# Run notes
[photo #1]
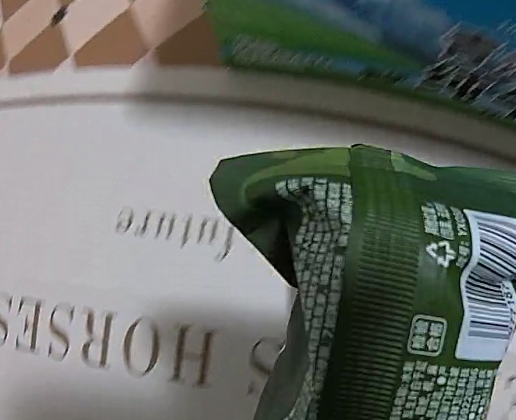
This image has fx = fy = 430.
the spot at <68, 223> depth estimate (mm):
230
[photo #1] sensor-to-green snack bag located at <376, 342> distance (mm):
63
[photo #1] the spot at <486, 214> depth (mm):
70
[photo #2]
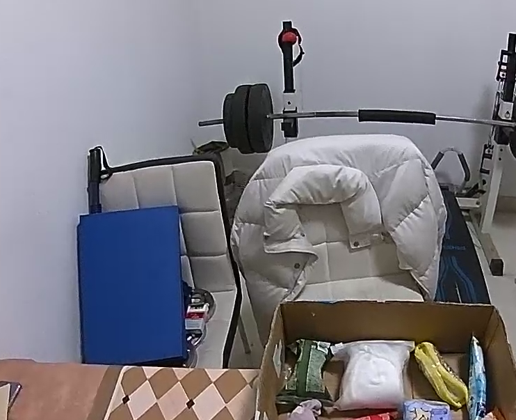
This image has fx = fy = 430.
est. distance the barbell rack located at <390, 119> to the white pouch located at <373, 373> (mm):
1465
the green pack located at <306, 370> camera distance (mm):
569
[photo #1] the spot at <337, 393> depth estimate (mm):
64
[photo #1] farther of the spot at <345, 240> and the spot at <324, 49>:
spot at <324, 49>
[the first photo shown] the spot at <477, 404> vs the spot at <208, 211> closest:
spot at <477, 404>
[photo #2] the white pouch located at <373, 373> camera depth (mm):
544
